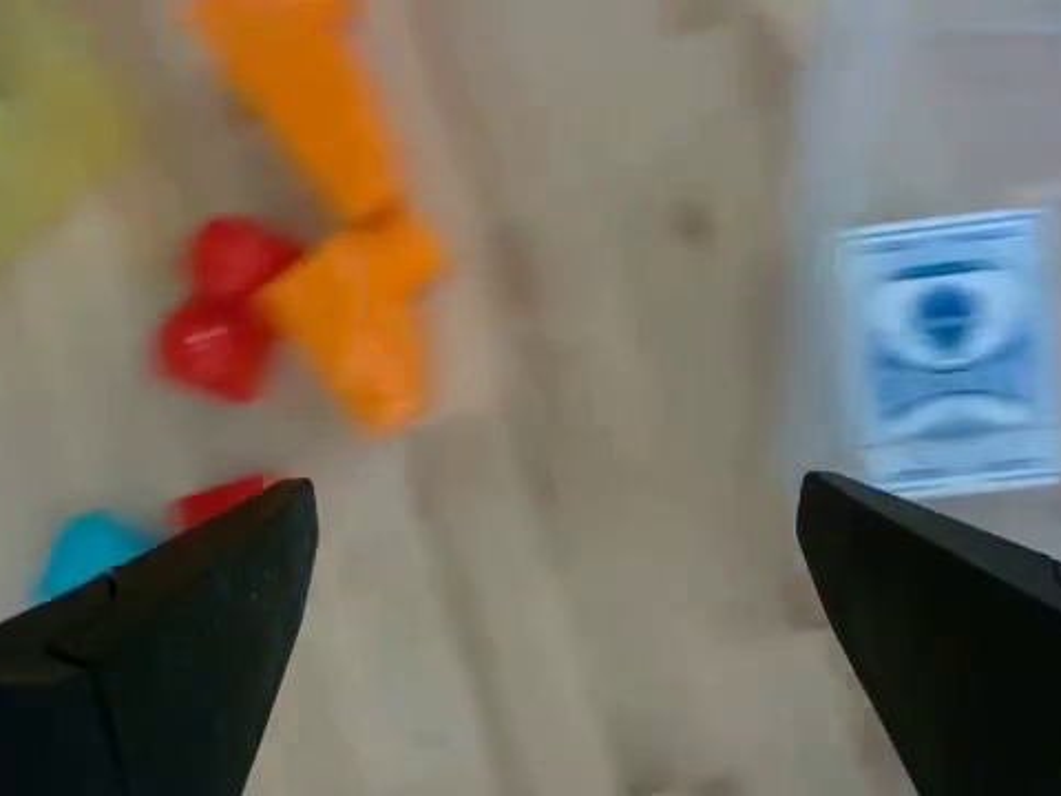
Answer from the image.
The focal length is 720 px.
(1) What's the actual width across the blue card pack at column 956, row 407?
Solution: About 7 cm
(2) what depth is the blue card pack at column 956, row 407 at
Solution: About 24 cm
